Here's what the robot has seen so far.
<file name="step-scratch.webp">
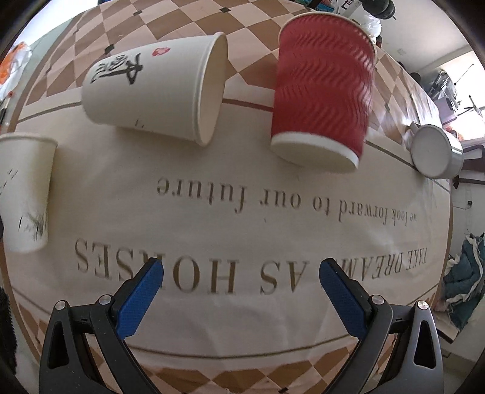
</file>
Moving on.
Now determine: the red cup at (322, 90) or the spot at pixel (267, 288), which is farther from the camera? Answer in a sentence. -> Of the red cup at (322, 90) and the spot at pixel (267, 288), the camera is farther from the spot at pixel (267, 288).
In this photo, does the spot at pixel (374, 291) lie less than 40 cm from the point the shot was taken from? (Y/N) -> Y
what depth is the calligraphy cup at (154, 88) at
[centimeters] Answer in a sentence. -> The distance between the lens and the calligraphy cup at (154, 88) is 7.0 cm.
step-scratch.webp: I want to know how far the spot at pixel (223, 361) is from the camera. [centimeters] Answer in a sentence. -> Measured from the camera, the spot at pixel (223, 361) is 13.3 cm away.
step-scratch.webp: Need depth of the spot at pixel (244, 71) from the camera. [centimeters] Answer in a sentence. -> The range from the camera to the spot at pixel (244, 71) is 13.9 cm.
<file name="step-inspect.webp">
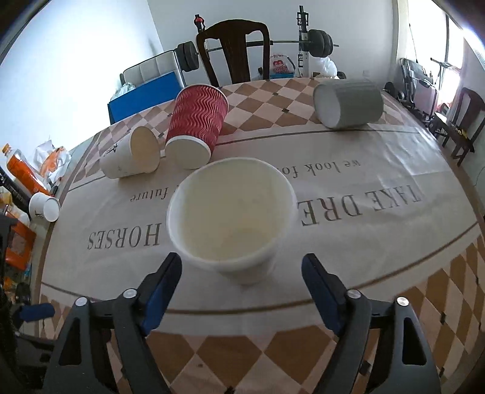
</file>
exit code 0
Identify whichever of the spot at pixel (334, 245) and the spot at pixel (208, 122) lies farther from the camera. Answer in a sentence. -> Of the spot at pixel (334, 245) and the spot at pixel (208, 122), the camera is farther from the spot at pixel (208, 122).
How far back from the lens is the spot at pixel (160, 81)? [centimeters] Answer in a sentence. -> Looking through the camera, the spot at pixel (160, 81) is about 83.0 cm away.
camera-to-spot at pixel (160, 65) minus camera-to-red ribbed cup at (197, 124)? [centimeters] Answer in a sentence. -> The additional distance from the camera to the spot at pixel (160, 65), beyond the red ribbed cup at (197, 124), is 63.9 cm.
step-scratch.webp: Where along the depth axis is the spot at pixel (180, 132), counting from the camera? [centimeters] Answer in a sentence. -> The camera sees the spot at pixel (180, 132) at a depth of 9.3 cm.
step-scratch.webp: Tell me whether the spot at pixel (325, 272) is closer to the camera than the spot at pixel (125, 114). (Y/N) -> N
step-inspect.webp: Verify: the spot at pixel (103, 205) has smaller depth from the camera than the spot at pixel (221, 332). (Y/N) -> N
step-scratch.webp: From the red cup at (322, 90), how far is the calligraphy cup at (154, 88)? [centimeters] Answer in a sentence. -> The distance separating the red cup at (322, 90) and the calligraphy cup at (154, 88) is roughly 8.9 cm.
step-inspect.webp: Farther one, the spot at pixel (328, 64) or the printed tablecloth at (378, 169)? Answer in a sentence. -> Ranking the spot at pixel (328, 64) and the printed tablecloth at (378, 169) by depth, the farther comes out as the spot at pixel (328, 64).
